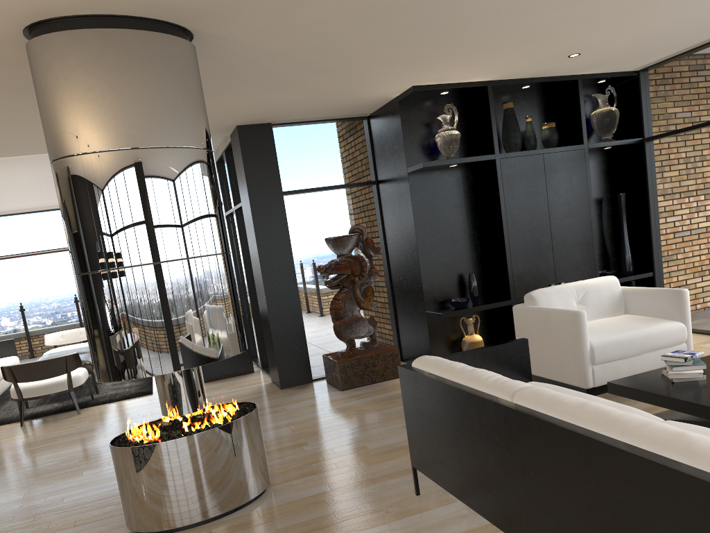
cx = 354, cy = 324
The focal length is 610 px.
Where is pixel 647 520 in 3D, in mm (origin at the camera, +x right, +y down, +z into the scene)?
(828, 552, 1735)

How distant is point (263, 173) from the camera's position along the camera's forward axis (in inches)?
246

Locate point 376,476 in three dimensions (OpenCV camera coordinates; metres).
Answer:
(0.13, 0.94, 3.79)

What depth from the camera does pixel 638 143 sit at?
6470mm

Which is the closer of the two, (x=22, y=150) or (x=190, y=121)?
(x=190, y=121)

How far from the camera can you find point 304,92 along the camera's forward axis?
521 centimetres

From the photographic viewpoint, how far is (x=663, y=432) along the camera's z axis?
1737 millimetres

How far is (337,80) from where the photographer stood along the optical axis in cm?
496

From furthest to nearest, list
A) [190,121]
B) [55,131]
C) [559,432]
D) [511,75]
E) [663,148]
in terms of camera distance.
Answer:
[663,148] > [511,75] > [190,121] > [55,131] > [559,432]

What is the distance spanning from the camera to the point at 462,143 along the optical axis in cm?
613

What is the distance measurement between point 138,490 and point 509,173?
4428mm

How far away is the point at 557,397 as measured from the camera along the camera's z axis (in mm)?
2194

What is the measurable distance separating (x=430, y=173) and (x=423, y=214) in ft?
1.34

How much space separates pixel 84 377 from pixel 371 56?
15.9ft

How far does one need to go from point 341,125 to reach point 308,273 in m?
1.62

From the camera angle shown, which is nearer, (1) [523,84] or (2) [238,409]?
(2) [238,409]

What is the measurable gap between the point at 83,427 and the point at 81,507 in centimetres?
232

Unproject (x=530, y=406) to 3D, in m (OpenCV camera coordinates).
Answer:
(0.65, 0.30, 2.28)

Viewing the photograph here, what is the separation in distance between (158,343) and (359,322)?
306 centimetres

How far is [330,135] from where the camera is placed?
6563mm

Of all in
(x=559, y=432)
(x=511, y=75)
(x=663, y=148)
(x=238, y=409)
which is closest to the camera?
(x=559, y=432)

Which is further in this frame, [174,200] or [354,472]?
[354,472]

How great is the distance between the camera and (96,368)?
3.32 metres
